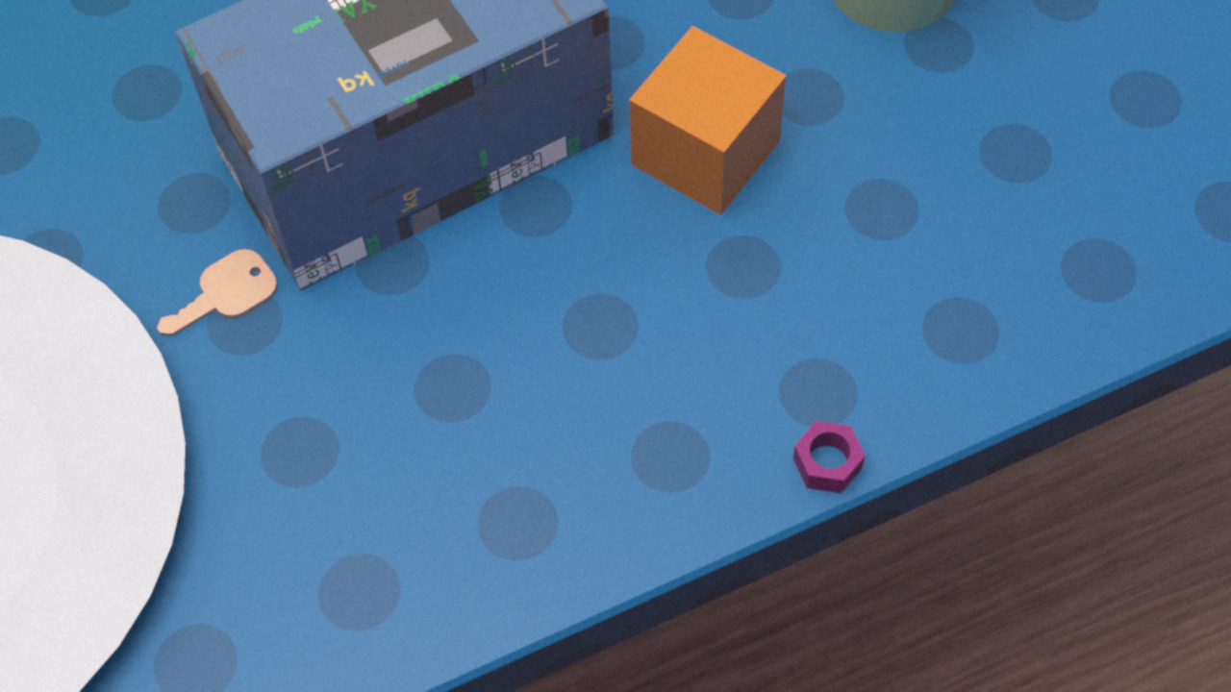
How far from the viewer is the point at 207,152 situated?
64.3 cm

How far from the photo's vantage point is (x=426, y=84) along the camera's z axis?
1.859 ft

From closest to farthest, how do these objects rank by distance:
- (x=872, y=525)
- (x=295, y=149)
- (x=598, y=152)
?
(x=295, y=149)
(x=872, y=525)
(x=598, y=152)

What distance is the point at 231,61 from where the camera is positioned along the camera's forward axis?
573 mm

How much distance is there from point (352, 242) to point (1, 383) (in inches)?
4.86

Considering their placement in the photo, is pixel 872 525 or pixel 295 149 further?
pixel 872 525

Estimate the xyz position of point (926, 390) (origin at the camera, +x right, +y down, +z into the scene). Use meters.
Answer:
(0.101, 0.015, 0.590)

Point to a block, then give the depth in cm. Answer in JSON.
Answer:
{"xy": [706, 119], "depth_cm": 59.9}

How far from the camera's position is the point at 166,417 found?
0.58 metres

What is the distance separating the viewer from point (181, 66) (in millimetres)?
662

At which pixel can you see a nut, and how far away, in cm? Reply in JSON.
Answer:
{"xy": [834, 439], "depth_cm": 57.6}

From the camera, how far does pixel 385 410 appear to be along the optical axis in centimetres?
59.1

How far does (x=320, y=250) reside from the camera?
1.971 feet

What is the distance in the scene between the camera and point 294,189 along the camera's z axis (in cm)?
56.8

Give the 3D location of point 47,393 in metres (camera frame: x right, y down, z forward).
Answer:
(-0.185, 0.015, 0.590)

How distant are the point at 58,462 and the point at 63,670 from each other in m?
0.07

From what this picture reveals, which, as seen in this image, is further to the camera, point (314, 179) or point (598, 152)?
point (598, 152)

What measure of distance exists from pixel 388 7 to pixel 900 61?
0.627 feet

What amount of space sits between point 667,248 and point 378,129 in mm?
111
